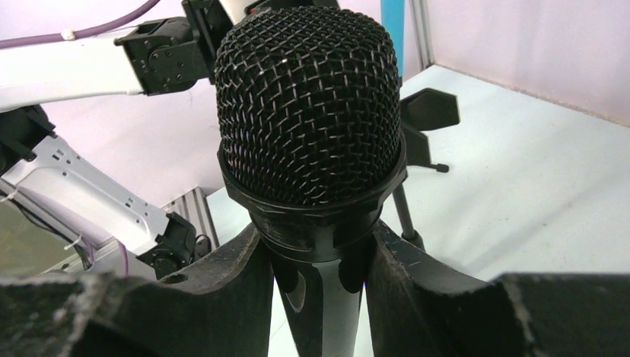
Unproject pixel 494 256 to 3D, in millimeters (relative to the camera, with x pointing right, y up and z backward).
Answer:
(253, -109, -452)

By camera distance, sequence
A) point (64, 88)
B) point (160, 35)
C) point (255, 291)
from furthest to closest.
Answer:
1. point (64, 88)
2. point (160, 35)
3. point (255, 291)

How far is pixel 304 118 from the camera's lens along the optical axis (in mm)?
62

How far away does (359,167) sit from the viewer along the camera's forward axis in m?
0.072

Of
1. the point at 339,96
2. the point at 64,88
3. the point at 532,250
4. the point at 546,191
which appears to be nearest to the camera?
the point at 339,96

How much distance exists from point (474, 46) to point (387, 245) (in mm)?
823

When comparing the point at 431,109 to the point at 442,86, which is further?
the point at 442,86

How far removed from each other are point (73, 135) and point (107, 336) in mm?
820

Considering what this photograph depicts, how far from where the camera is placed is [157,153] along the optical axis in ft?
2.549

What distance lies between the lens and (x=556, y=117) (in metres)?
0.599

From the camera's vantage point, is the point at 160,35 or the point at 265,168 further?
the point at 160,35

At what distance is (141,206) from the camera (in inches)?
19.50

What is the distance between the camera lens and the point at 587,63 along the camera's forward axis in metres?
0.560

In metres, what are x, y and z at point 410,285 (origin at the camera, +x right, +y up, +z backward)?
(0.021, -0.023, -0.070)

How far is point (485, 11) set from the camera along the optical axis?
688mm

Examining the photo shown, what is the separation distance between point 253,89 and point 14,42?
1.351 ft

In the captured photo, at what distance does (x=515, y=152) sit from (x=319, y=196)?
614mm

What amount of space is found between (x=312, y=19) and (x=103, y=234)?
91.1 centimetres

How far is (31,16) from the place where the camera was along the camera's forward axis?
0.569 metres

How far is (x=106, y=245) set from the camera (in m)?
0.800

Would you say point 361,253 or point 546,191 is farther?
point 546,191

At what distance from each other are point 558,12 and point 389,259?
69.3 centimetres

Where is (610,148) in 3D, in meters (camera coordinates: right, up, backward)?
(0.473, 0.048, -0.510)
